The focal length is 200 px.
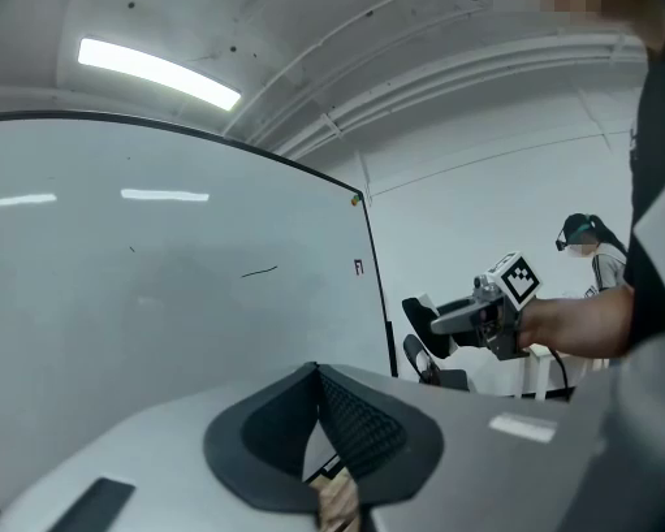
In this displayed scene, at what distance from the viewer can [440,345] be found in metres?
0.281

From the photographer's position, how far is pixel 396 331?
188.7 cm

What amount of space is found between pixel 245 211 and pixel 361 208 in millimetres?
547

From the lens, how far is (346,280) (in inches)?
25.48

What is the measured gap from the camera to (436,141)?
1679 millimetres

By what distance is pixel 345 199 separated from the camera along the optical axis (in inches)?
29.08

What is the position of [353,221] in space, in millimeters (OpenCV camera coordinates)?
(82, -171, 751)

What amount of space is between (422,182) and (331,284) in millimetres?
1725

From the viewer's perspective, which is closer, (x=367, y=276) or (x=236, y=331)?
(x=236, y=331)

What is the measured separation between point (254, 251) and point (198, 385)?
11.11 inches

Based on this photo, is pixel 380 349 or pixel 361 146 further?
pixel 361 146

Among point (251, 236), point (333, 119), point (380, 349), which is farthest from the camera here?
point (333, 119)

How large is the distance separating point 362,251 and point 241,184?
50.1cm

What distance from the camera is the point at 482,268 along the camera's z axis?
1.509m

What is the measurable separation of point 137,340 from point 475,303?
0.525 meters

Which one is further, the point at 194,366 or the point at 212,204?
the point at 212,204

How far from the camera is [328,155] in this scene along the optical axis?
2.330 m

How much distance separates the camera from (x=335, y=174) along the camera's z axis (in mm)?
2284

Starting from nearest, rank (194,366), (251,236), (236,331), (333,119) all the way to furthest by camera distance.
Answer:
(194,366) → (236,331) → (251,236) → (333,119)

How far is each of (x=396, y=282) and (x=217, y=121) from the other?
9.545 ft

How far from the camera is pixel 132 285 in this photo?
20.9 centimetres

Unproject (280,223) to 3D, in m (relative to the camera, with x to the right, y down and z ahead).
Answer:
(-0.128, -0.108, 0.471)

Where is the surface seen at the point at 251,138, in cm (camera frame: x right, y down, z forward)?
(-101.6, -167.9, 216.4)
